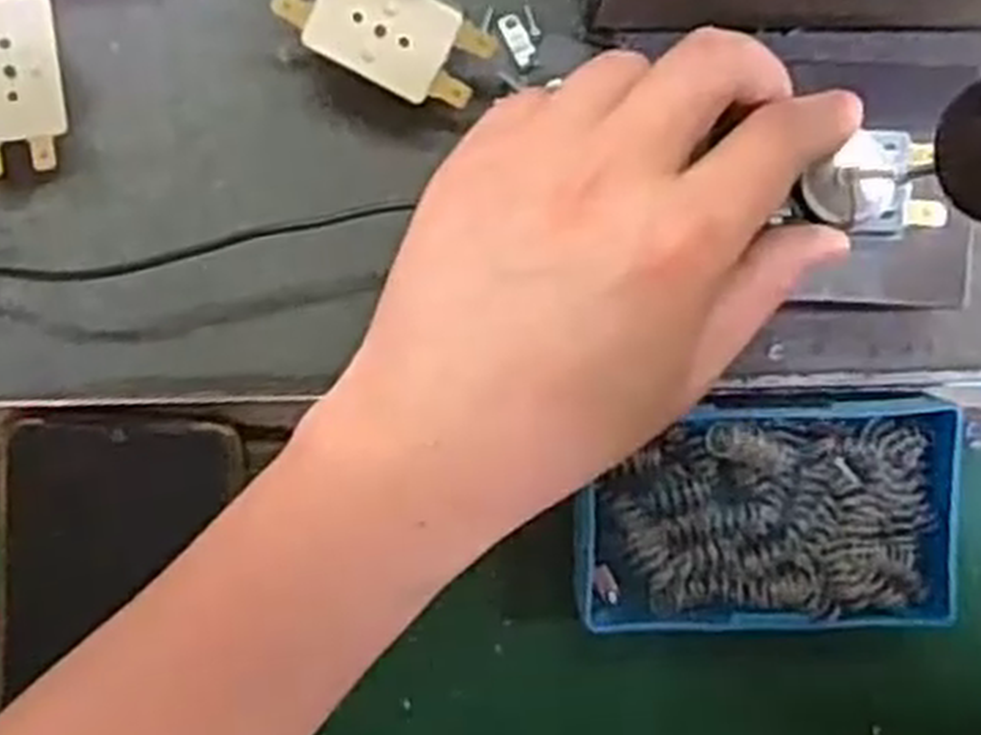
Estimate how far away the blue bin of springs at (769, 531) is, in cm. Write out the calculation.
Endpoints: (575, 516), (957, 516)
Actual size ≈ 12.1 cm
Size in pixels = 957 - 575 = 382 px
Focal length ≈ 1220 px
Distance = focal length * actual size / size in pixels = 1220 * 12.1 / 382 = 38.6 cm
